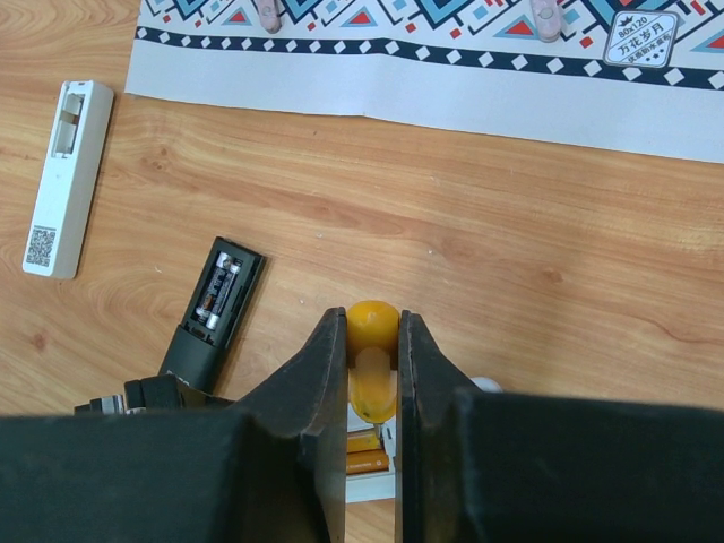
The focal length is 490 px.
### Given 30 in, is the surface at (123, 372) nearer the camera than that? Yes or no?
yes

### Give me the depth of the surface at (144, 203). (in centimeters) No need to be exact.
Somewhere near 35 cm.

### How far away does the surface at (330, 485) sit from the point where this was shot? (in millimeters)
I'd say 83 mm.

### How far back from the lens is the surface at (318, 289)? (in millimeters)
I'd say 286 mm.

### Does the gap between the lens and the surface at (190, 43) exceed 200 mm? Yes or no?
yes

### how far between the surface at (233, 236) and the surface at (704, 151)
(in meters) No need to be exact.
The distance is about 0.26 m.

